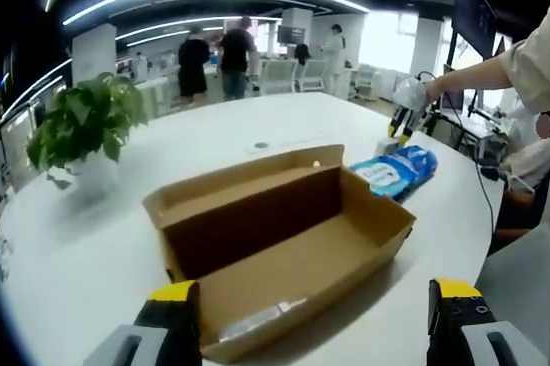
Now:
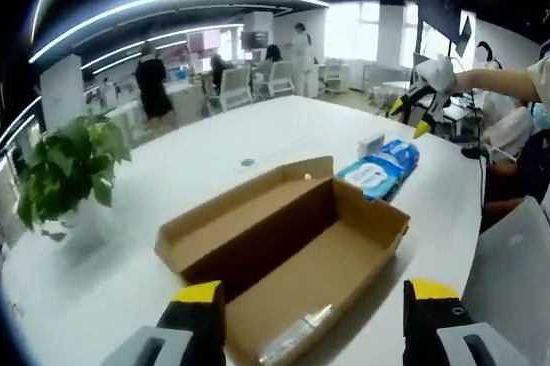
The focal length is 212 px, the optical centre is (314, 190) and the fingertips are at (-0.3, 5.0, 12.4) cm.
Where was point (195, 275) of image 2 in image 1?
[178, 235]
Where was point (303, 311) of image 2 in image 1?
[280, 298]
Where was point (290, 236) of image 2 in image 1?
[286, 219]
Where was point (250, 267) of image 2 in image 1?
[238, 243]
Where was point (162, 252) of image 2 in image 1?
[153, 209]
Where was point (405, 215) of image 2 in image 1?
[410, 215]
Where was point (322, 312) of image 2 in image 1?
[298, 302]
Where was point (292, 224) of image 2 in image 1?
[290, 206]
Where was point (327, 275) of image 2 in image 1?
[316, 266]
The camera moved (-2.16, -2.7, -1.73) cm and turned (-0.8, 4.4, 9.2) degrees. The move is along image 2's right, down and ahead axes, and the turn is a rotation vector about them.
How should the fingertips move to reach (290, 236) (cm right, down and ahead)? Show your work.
Same point in image 1: (286, 219)
Lens distortion: small
Corrected for the turn = (286, 219) rotated by (0.8, -4.4, -9.2) degrees = (274, 222)
Shift in x = 274 - 290 = -16 px
Pixels from centre = 274 - 314 = -40 px
Depth = (focal length * move right - pixels from centre * move ahead) / shift = (212 * (-2.16) - (-40) * (-1.73)) / (-16) = (-457.92 - 69.2) / (-16) = -527.12 / (-16) = 32.9 cm
Right of the camera: about -3.9 cm
Down from the camera: about 7.4 cm
Offset = (right, down, depth) - fingertips = (-3.9, 7.4, 32.9) - (-0.3, 5.0, 12.4) = (-3.6, 2.4, 20.5) cm
Between the fingers? no
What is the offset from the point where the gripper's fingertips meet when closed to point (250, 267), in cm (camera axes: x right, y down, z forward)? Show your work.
Same point in image 1: (238, 243)
Lens distortion: small
Corrected for the turn = (238, 243) rotated by (0.8, -4.4, -9.2) degrees = (229, 254)
Shift in x = 229 - 250 = -21 px
Pixels from centre = 229 - 314 = -85 px
Depth = (focal length * move right - pixels from centre * move ahead) / shift = (212 * (-2.16) - (-85) * (-1.73)) / (-21) = (-457.92 - 147.05) / (-21) = -604.97 / (-21) = 28.8 cm
Right of the camera: about -9.5 cm
Down from the camera: about 11.4 cm
Offset = (right, down, depth) - fingertips = (-9.5, 11.4, 28.8) - (-0.3, 5.0, 12.4) = (-9.2, 6.4, 16.4) cm
Between the fingers? no
